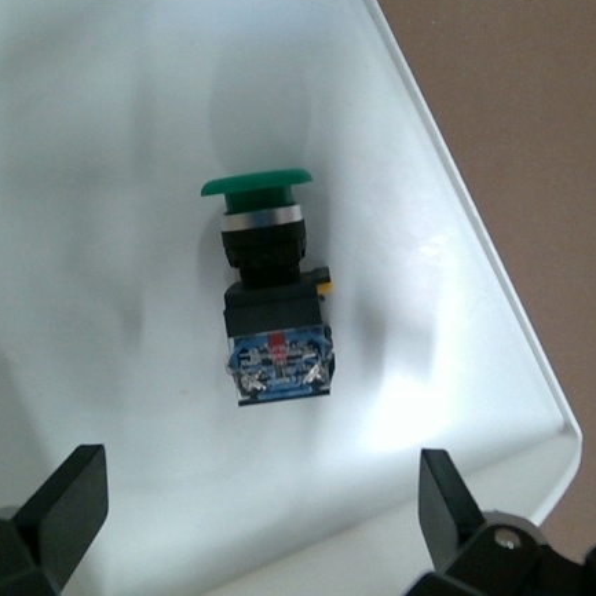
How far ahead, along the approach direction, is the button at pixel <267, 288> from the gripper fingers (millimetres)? around 24 mm
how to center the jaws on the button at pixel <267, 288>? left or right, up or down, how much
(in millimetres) 1 mm left; 50 mm up
